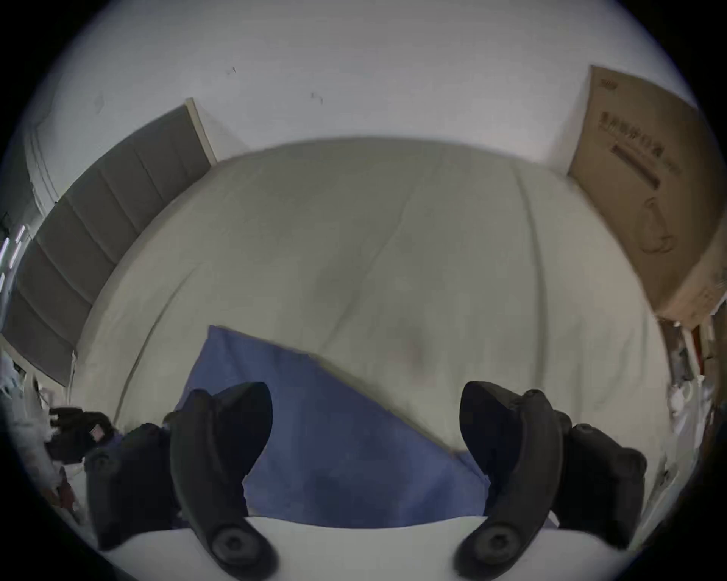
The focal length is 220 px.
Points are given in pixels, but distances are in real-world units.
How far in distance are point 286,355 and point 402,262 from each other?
0.540ft

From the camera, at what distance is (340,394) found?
17.1 centimetres

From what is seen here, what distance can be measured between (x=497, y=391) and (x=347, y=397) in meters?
0.130

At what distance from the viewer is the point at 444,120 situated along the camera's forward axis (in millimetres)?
500

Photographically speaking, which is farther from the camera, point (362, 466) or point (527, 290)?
point (527, 290)

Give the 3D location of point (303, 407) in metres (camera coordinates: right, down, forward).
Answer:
(-0.052, 0.102, 0.166)

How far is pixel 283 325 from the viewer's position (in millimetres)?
216

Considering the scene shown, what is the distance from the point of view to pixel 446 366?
6.94 inches

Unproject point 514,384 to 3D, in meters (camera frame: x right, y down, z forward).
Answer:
(0.140, 0.087, 0.156)

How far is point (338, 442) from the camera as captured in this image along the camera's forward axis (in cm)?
14.7

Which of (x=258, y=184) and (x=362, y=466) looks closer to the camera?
(x=362, y=466)

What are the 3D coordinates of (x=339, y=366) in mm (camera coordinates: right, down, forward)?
(-22, 69, 186)

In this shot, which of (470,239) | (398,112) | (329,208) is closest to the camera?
(470,239)

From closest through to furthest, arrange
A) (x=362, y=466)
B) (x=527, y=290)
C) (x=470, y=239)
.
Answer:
1. (x=362, y=466)
2. (x=527, y=290)
3. (x=470, y=239)

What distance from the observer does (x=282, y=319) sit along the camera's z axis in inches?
8.68

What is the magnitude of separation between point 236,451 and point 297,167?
22.27 inches

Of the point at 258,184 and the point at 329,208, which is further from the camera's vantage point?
the point at 258,184

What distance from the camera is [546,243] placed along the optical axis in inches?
10.03

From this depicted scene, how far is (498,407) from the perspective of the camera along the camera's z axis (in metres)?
0.063

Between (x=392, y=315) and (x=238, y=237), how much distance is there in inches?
11.28

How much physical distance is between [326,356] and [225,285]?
0.602 feet

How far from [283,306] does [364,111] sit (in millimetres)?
676

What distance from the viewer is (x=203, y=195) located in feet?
1.569
